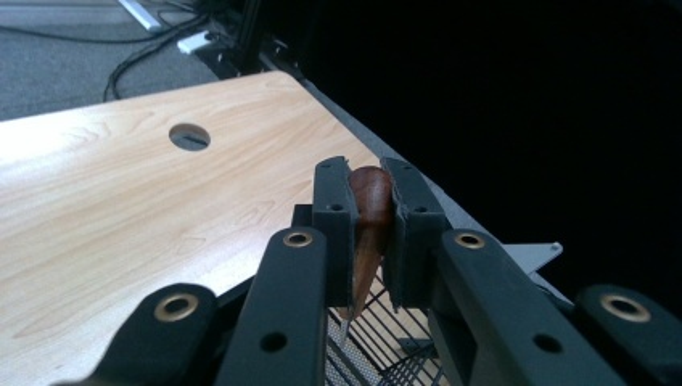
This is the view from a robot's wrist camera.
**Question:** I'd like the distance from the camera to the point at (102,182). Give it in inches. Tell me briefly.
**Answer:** Along the camera's viewing axis, the point at (102,182) is 14.0 inches out.

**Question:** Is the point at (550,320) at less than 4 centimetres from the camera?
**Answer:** nope

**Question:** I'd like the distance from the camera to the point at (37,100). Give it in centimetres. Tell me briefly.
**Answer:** The camera is separated from the point at (37,100) by 112.5 centimetres.

